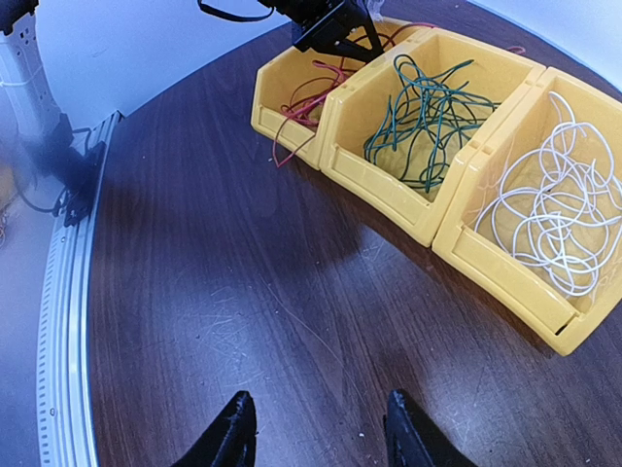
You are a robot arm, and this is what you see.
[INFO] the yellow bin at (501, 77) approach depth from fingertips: 8.4 in
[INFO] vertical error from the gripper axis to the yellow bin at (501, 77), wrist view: 4.6 in up
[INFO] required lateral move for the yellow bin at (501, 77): Right
